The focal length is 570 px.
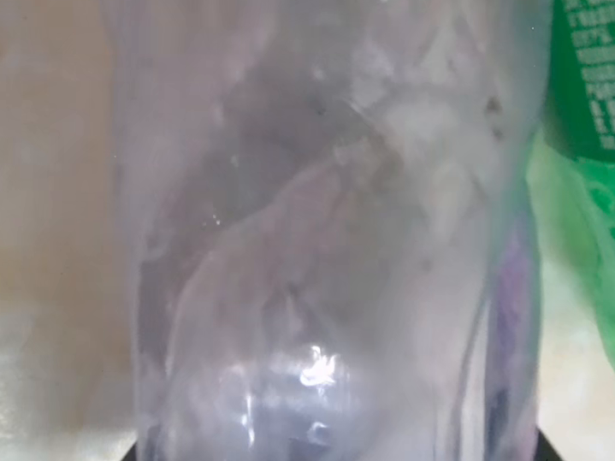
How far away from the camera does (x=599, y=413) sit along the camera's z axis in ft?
0.482

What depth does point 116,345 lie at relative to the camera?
0.356ft

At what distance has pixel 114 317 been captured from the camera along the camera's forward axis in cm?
10.7

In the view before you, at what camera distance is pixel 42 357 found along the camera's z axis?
10.6 cm

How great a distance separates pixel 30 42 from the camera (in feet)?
0.293

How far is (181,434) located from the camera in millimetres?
79

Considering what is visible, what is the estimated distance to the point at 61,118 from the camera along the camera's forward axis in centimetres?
9.4

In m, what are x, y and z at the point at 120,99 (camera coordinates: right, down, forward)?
(-0.031, -0.021, 0.095)

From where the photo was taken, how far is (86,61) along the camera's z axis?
9.2 cm

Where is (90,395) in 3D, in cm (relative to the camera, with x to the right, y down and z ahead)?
(-3.9, 2.6, 11.0)

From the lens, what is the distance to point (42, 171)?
96 mm

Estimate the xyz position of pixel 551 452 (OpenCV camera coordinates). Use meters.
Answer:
(0.035, 0.029, 0.087)
